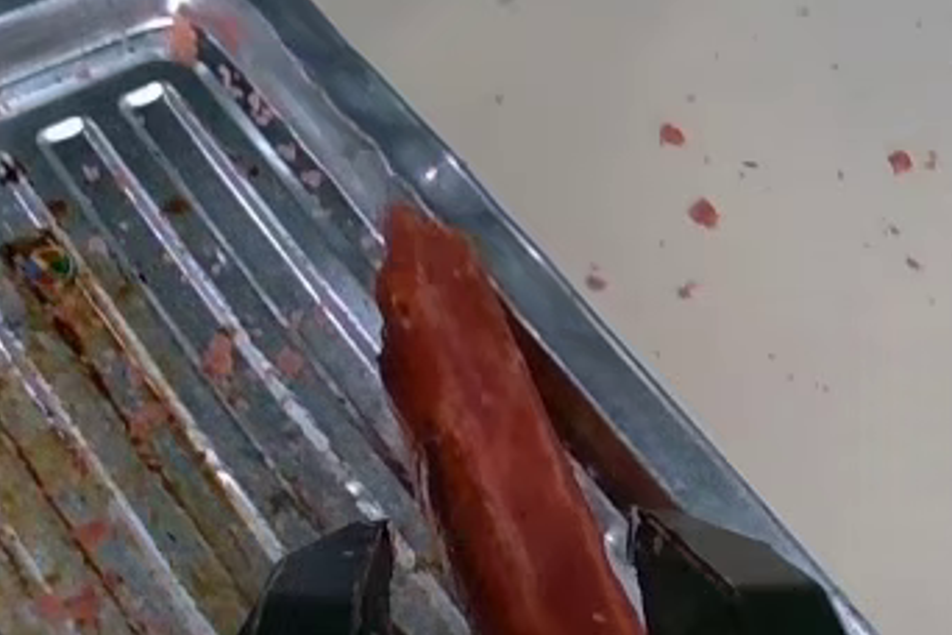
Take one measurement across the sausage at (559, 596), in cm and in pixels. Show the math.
Actual span ≈ 1.8 cm
Edges: (473, 628), (617, 576)
Span in the image = √((617 − 473)² + (628 − 576)²) = 153 px
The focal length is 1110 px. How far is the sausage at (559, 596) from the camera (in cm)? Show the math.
Distance = focal length × actual span / span in the image = 1110 × 1.8 / 153 = 13.1 cm
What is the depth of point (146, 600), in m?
0.13
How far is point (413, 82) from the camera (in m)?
0.17
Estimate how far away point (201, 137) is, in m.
0.16
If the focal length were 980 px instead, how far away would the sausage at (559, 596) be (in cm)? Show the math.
Distance = focal length × actual span / span in the image = 980 × 1.8 / 153 = 11.5 cm
